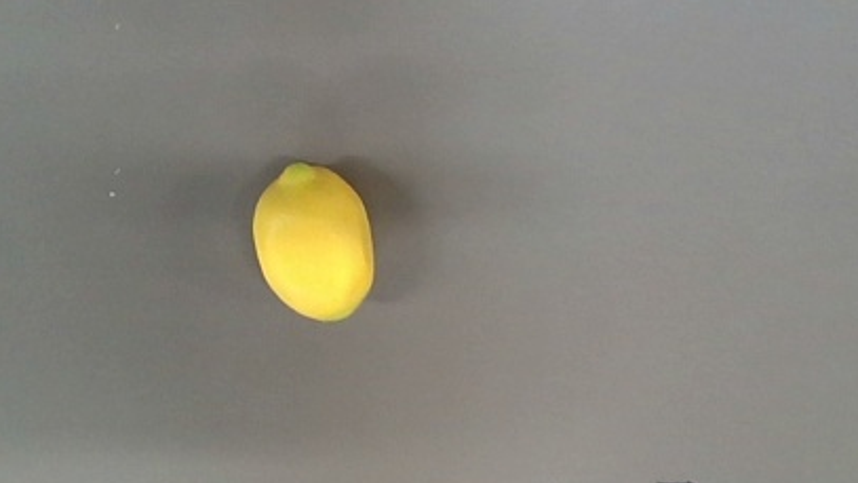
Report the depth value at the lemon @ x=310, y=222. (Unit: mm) The camera is 426 mm from the lemon @ x=310, y=222.
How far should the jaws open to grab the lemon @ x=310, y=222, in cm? 6.1 cm or so.
